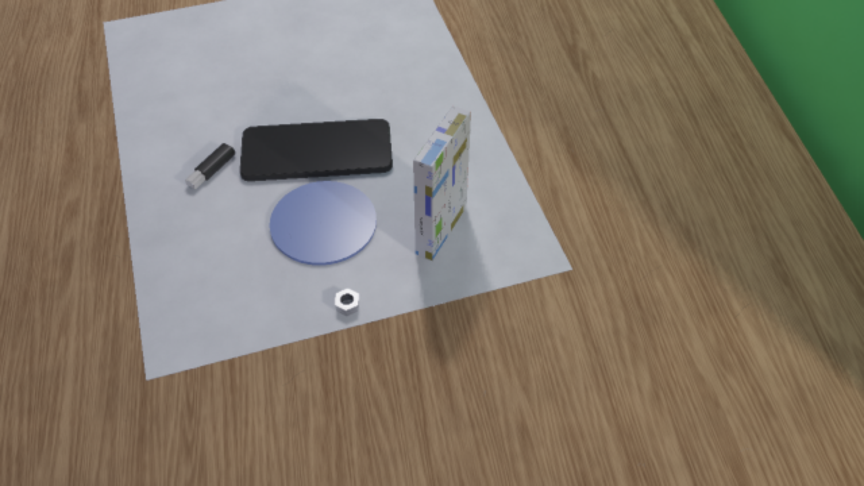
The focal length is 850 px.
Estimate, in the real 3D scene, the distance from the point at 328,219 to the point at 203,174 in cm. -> 13.4 cm
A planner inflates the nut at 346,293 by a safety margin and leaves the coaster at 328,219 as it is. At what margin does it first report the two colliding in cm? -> 3.8 cm
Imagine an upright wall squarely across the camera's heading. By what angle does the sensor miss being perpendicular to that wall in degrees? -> 38 degrees
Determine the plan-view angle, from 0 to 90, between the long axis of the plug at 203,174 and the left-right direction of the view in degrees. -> 58 degrees
